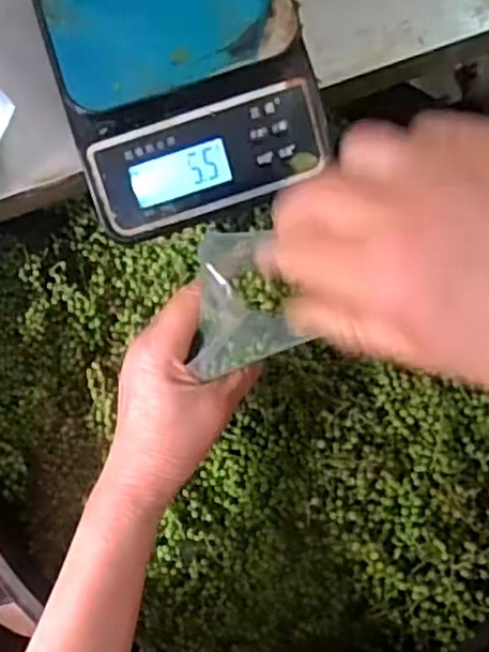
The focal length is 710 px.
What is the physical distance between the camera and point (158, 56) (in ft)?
1.46

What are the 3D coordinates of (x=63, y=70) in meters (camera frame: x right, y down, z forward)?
(-0.110, -0.154, 0.441)

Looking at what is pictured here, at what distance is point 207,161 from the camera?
0.46 m

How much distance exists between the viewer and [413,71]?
52.1 cm

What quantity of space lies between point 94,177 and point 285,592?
0.29 meters

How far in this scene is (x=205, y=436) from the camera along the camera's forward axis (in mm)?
382

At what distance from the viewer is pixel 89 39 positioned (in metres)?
0.45

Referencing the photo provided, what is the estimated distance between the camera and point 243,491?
0.48 meters

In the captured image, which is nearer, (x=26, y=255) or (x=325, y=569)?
(x=325, y=569)

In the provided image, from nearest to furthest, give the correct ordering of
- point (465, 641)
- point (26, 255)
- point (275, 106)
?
point (465, 641) → point (275, 106) → point (26, 255)

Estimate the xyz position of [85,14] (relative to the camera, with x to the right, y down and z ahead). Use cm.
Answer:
(-9.8, -18.9, 44.9)

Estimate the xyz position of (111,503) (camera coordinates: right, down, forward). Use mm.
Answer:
(-70, 94, 363)

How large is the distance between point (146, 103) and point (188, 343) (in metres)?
0.16

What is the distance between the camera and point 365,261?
0.24 m

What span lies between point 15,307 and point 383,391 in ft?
0.95

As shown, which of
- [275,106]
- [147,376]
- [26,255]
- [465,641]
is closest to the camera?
[147,376]

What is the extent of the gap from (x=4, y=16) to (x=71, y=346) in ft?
0.77

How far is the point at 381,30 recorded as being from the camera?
50.5 centimetres

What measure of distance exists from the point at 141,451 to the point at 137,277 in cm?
21.4

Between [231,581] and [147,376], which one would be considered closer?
[147,376]

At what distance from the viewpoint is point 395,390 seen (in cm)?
48.3

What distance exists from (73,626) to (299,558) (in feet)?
0.56

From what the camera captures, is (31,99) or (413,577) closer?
(413,577)
